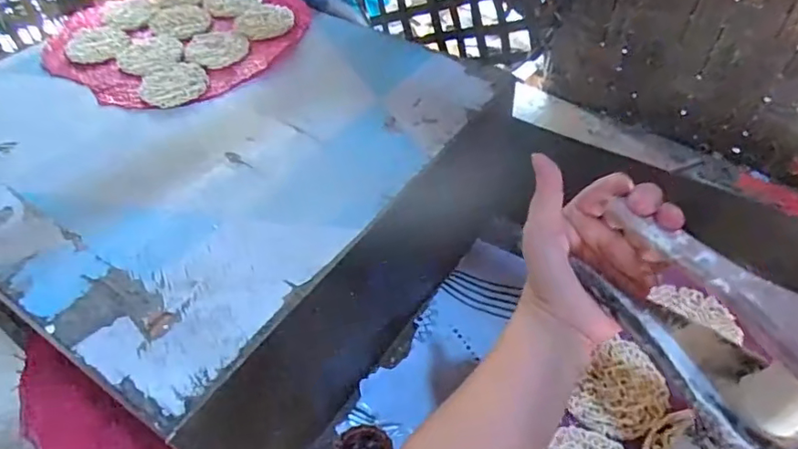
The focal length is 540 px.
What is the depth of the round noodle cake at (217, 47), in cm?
69.8
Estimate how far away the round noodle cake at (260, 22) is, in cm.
74.4
